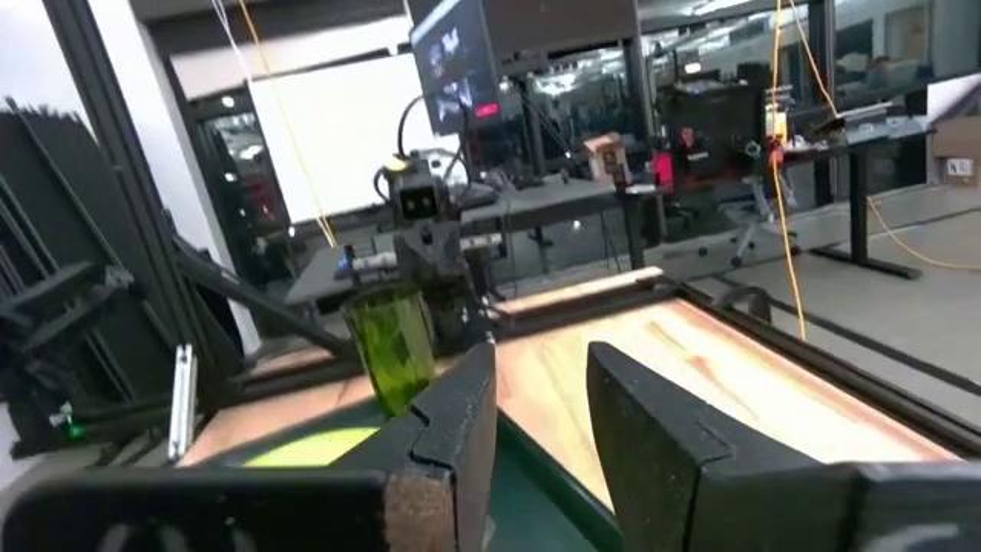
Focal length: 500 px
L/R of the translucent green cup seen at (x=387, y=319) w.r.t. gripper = Left.
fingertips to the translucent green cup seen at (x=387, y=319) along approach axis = 37.0cm.
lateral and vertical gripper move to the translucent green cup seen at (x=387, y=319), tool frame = Left: 13.0cm, down: 16.9cm.
